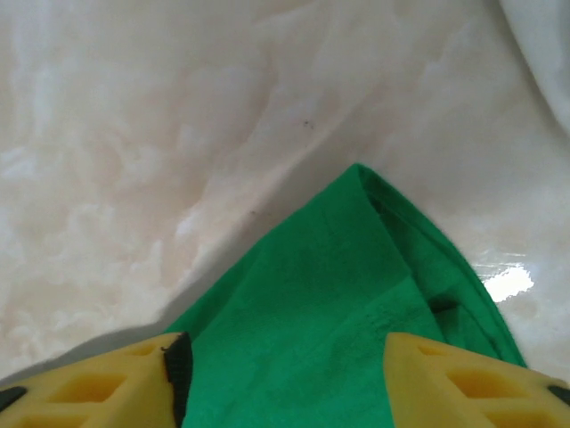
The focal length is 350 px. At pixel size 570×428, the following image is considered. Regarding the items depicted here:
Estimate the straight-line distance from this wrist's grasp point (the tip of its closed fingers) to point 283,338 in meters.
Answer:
0.048

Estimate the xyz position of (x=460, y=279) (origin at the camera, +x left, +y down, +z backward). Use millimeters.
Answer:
(-62, 22, -124)

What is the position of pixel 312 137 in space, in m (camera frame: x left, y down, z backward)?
(-0.010, -0.029, -0.125)

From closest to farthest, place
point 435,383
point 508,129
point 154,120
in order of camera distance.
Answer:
point 435,383
point 508,129
point 154,120

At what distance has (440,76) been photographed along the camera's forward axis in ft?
0.369

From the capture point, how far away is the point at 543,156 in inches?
4.42

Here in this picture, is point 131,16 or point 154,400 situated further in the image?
point 131,16

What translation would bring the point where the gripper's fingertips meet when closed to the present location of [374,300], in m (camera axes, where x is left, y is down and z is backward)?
(-0.033, -0.005, -0.037)

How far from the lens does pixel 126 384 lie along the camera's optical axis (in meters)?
0.066

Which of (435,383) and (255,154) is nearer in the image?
(435,383)

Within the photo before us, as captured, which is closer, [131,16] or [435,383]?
[435,383]

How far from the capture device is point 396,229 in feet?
0.411

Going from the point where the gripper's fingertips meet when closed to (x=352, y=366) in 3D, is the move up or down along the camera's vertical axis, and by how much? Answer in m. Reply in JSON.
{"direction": "down", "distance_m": 0.023}

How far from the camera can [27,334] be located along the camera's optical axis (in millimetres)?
177

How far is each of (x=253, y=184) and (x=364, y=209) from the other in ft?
0.139

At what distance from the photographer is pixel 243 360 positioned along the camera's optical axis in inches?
5.69

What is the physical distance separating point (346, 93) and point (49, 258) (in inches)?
5.94

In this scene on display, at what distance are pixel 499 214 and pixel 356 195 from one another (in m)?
0.049

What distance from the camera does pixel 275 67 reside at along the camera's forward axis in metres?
0.122

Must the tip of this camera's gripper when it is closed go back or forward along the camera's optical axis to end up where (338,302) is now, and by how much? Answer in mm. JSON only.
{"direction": "forward", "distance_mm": 40}

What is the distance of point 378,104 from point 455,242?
0.183ft

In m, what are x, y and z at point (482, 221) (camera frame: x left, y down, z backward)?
(-0.068, 0.001, -0.121)

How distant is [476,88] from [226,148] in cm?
8.7

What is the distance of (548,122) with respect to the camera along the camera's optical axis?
4.32 inches

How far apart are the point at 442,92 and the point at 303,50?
4.8 centimetres

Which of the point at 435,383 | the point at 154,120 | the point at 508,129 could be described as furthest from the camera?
the point at 154,120

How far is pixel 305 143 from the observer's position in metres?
0.126
